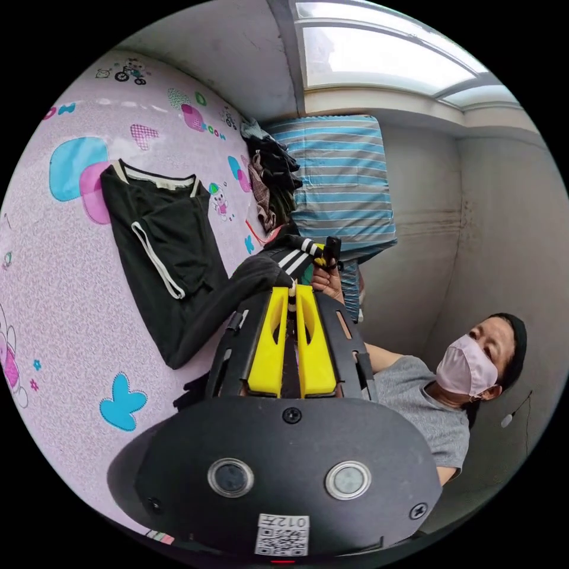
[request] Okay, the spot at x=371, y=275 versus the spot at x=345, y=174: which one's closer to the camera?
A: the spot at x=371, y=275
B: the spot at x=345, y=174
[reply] B: the spot at x=345, y=174
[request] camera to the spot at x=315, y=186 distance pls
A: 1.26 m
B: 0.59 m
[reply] A: 1.26 m
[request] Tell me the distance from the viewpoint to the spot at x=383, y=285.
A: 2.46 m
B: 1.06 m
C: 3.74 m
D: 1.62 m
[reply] A: 2.46 m
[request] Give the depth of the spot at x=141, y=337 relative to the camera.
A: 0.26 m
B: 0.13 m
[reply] A: 0.26 m
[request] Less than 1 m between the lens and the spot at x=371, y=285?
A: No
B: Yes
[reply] A: No
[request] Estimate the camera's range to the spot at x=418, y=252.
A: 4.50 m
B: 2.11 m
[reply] B: 2.11 m
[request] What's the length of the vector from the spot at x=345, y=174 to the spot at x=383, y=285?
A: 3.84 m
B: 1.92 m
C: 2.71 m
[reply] B: 1.92 m
